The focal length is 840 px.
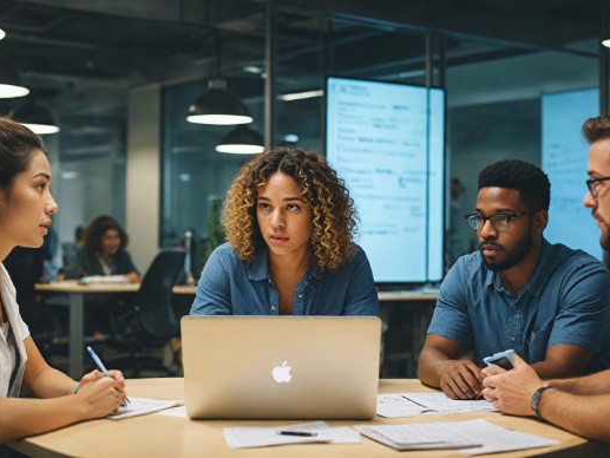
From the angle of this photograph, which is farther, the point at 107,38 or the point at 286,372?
the point at 107,38

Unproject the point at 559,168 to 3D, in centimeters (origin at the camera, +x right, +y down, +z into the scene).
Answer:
(253, -60, 839)

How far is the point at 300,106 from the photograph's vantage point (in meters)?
12.3

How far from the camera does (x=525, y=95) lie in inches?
433

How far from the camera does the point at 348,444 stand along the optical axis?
182 centimetres

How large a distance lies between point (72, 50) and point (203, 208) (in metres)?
3.14

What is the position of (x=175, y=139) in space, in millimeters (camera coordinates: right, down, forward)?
(-1939, -1331, 12485)

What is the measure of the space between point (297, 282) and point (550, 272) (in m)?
0.84

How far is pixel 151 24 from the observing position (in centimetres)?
1017

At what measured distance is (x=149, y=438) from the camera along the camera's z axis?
1.85m

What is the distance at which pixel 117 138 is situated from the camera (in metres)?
14.1

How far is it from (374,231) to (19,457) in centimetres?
423

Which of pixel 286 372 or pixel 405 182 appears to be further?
pixel 405 182

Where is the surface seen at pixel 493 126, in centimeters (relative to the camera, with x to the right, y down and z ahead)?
(277, -150, 1241)

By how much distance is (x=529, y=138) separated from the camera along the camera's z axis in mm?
11820

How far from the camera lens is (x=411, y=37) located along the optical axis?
949cm

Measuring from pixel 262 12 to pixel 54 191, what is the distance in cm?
798

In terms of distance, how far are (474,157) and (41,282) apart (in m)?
7.38

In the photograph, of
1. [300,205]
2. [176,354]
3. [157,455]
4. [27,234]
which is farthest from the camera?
[176,354]

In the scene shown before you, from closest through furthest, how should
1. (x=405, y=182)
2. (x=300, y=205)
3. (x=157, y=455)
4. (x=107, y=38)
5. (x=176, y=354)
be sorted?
(x=157, y=455) < (x=300, y=205) < (x=405, y=182) < (x=176, y=354) < (x=107, y=38)

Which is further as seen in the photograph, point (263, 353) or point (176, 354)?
point (176, 354)

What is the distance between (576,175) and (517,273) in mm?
5829

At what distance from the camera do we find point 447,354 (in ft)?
9.27
